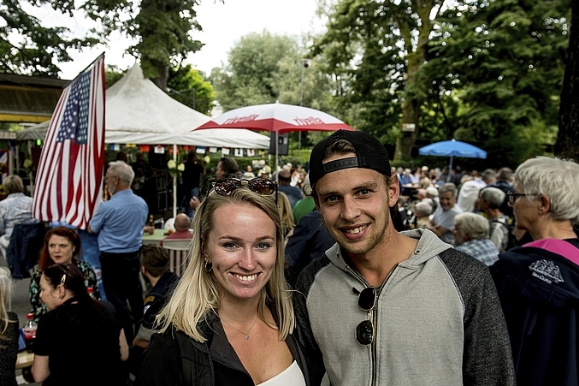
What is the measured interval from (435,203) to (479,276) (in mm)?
7894

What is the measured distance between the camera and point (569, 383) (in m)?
1.89

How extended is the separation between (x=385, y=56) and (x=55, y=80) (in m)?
18.3

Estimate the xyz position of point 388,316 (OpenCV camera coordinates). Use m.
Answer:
(0.34, 0.43, 1.54)

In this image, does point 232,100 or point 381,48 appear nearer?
point 381,48

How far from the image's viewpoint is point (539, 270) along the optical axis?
1958 millimetres

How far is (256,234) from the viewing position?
1742 mm

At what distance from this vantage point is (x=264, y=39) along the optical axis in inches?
1715

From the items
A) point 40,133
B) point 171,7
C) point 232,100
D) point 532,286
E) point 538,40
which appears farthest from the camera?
point 232,100

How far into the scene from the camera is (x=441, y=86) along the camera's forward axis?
23.3 m

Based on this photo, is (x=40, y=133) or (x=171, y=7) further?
(x=171, y=7)

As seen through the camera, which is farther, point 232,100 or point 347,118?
point 232,100

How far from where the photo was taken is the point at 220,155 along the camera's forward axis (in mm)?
22410

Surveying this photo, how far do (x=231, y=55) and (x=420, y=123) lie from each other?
929 inches

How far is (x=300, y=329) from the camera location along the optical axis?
186 centimetres

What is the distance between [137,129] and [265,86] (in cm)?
3561

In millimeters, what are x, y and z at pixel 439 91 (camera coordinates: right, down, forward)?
(8091, -5504, 23879)

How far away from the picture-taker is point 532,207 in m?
2.19

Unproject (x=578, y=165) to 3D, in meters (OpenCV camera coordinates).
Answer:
(1.42, -0.13, 2.17)

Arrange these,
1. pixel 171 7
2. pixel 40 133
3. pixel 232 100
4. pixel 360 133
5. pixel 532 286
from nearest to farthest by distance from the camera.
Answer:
pixel 360 133, pixel 532 286, pixel 40 133, pixel 171 7, pixel 232 100

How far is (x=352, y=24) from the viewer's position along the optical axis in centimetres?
2385

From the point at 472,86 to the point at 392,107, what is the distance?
6237mm

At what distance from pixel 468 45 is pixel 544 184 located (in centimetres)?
2064
